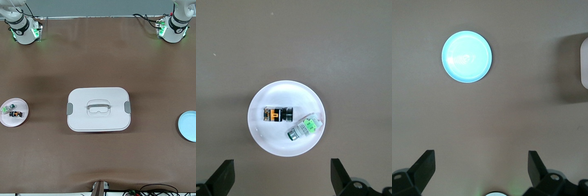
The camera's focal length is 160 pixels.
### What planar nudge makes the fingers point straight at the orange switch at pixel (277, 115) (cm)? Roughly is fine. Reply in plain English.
You'd go 2 cm to the left and 1 cm up.

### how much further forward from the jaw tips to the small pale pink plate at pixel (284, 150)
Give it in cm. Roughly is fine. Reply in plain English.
Roughly 23 cm.

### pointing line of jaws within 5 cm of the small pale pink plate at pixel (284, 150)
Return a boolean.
False

